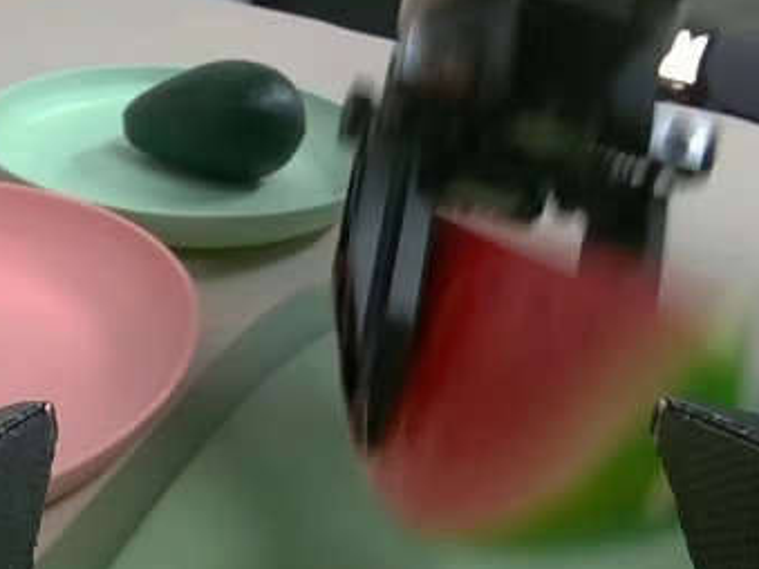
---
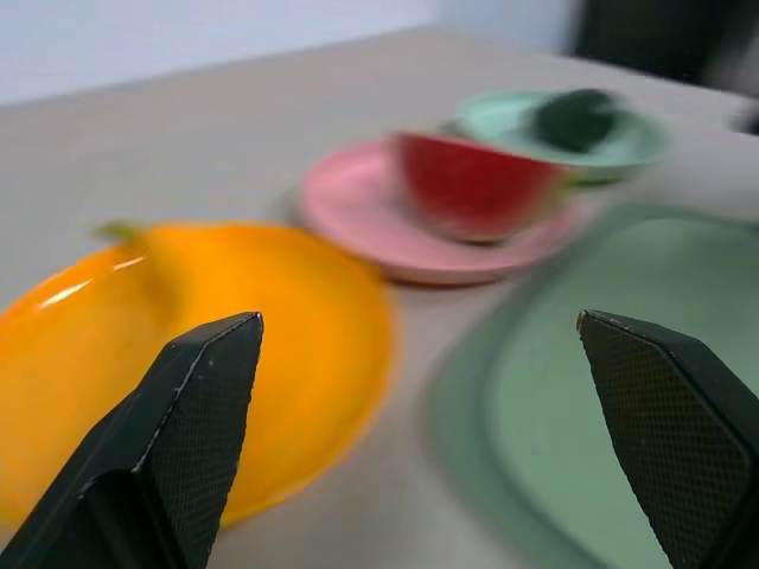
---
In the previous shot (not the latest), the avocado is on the left.
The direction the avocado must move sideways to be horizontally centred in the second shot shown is left.
